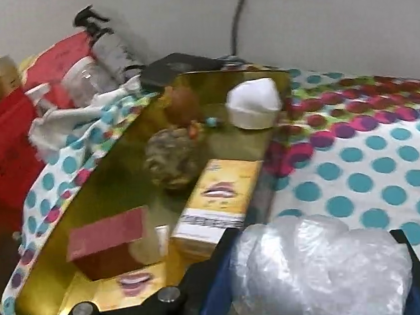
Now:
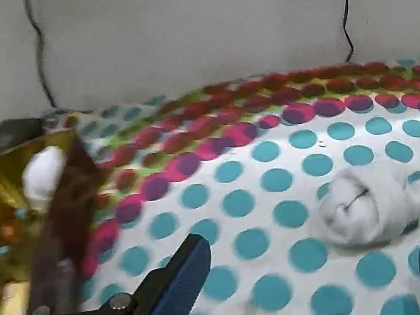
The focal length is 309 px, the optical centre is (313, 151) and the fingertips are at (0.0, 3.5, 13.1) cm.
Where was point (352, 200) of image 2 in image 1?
out of view
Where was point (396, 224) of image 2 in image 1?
out of view
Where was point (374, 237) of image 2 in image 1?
out of view
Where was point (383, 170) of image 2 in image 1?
out of view
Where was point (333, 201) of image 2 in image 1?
out of view
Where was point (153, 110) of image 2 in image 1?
[332, 81]
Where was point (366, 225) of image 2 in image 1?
out of view
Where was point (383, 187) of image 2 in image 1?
out of view
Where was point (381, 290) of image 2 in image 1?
out of view
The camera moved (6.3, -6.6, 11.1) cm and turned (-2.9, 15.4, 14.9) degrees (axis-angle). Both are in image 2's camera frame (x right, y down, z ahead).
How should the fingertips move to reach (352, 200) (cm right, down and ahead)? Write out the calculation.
In image 1: out of view, so can't triangulate
Estimated depth ≈ 17.4 cm
Right of the camera = (x - centre x) × depth / focal length = (352 - 313) × 17.4 / 309 = 2.2 cm
Down from the camera = (y - centre y) × depth / focal length = (200 - 151) × 17.4 / 309 = 2.8 cm
From the fingertips = (right, down, depth) - fingertips = (2.2, 2.8, 17.4) - (0.0, 3.5, 13.1) = (2.2, -0.7, 4.3) cm
Between the fingers? no
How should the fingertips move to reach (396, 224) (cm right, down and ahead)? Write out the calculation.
In image 1: out of view, so can't triangulate
Estimated depth ≈ 17.2 cm
Right of the camera ≈ 4.8 cm
Down from the camera ≈ 4.3 cm
From the fingertips = (right, down, depth) - fingertips = (4.8, 4.3, 17.2) - (0.0, 3.5, 13.1) = (4.8, 0.8, 4.1) cm
Between the fingers? no
